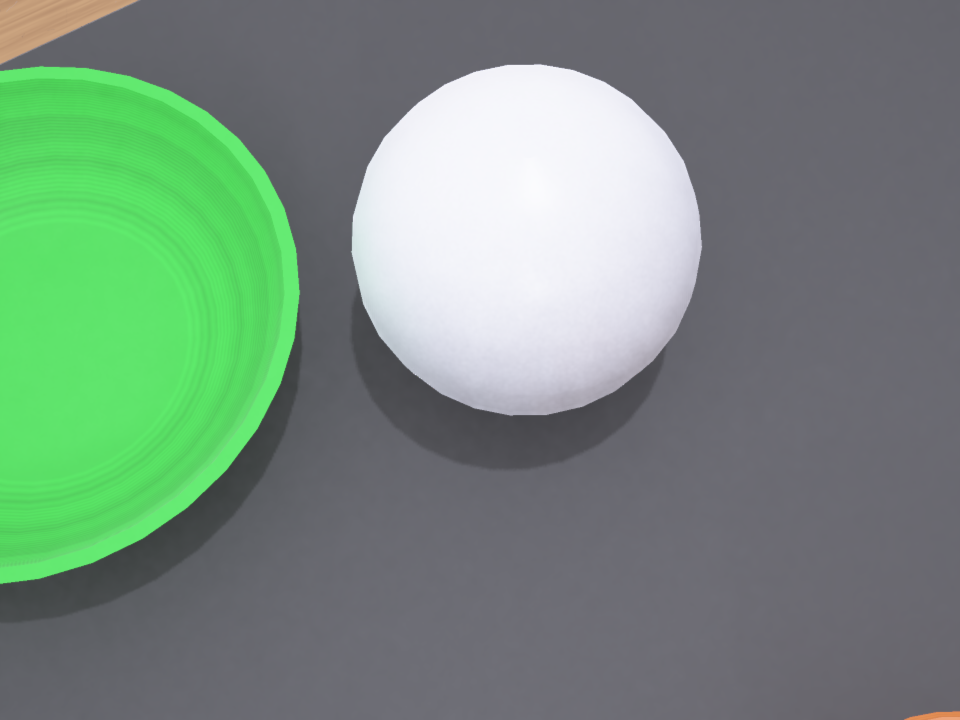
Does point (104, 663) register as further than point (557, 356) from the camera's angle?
Yes

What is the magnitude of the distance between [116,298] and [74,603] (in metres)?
0.07

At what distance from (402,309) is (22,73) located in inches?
4.39

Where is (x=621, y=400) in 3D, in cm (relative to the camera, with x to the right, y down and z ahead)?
(3.0, 0.9, 29.0)

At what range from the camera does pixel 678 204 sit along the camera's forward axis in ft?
0.81

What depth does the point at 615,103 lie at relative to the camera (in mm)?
248

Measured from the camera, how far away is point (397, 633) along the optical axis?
0.27m

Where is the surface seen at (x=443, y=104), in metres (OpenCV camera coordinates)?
(-0.007, -0.046, 0.248)

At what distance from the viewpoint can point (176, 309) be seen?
29.6cm

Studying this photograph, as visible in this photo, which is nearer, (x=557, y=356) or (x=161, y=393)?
(x=557, y=356)

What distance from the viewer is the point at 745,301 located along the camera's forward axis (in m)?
0.30

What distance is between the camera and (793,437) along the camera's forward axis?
286mm

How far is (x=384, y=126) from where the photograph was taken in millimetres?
318

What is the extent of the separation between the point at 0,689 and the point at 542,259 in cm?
13.8

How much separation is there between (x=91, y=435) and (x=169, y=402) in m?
0.02

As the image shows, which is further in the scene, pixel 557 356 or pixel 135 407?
pixel 135 407

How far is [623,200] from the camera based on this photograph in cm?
23.7
